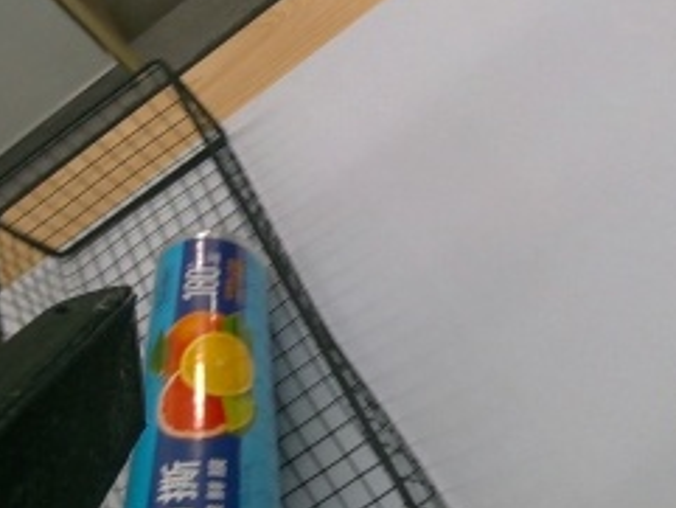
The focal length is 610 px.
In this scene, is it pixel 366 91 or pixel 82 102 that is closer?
pixel 366 91

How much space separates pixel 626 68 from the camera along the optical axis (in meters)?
0.327

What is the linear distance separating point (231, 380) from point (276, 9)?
334mm

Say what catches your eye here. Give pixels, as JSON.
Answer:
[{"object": "wire basket", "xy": [371, 500]}]

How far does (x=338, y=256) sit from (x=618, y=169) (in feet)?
0.500

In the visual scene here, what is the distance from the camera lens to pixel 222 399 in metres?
0.241

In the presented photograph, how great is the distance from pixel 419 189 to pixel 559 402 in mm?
137

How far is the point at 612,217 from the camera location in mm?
295

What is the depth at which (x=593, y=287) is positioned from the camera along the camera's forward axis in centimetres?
28.5

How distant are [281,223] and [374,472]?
0.155 m

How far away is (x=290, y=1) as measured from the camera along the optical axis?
478 mm

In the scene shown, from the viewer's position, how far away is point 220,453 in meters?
0.223

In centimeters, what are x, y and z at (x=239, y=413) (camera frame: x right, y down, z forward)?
(-3.9, 6.3, 24.0)

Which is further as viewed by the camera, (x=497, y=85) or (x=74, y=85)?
(x=74, y=85)

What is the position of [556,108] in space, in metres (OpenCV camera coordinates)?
(0.120, -0.079, 0.333)

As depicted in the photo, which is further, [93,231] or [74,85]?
[74,85]

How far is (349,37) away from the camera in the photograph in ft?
1.354

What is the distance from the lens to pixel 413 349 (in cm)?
30.3
